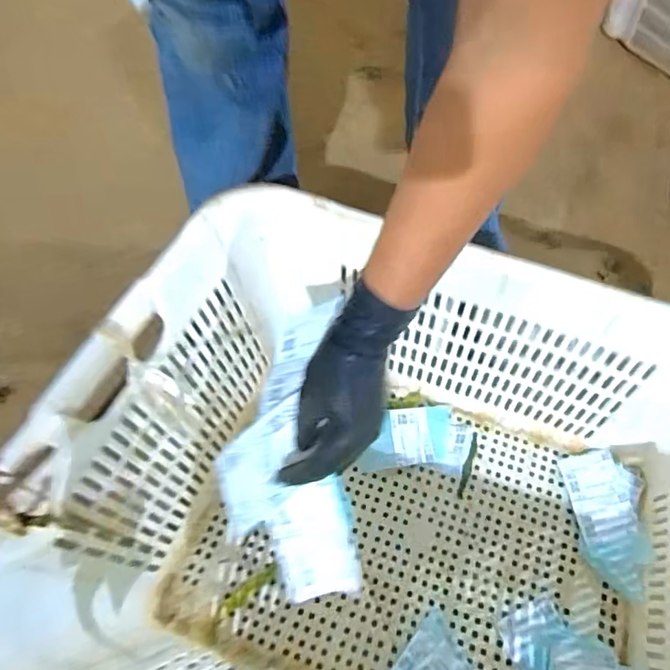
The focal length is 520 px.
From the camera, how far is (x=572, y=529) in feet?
2.07

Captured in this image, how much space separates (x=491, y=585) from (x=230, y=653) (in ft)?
0.95

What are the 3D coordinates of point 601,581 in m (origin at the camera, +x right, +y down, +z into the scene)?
(0.315, 0.286, 0.606)

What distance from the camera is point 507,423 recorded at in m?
0.70

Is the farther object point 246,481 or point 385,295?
point 246,481

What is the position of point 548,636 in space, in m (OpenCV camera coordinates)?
(0.239, 0.329, 0.584)

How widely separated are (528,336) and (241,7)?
44.0cm

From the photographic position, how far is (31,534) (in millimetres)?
431

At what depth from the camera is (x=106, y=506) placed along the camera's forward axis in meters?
0.52

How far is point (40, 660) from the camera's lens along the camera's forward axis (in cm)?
42.0

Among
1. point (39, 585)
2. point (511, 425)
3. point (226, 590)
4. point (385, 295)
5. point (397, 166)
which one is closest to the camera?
point (385, 295)

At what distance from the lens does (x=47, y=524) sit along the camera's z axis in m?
0.45

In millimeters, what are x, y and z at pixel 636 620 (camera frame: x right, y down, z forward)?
(341, 317, 578)

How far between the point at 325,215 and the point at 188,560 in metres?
0.43

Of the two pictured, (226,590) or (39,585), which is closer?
(39,585)

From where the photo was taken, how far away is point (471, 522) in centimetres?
64.6

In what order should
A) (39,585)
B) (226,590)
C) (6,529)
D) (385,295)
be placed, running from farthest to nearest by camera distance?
(226,590), (39,585), (6,529), (385,295)

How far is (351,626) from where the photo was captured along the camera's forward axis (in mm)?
609

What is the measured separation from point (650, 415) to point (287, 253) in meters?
0.45

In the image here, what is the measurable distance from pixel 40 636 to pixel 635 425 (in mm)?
598

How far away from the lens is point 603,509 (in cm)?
63.7

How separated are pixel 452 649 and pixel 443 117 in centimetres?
55.9

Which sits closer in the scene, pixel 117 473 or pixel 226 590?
pixel 117 473
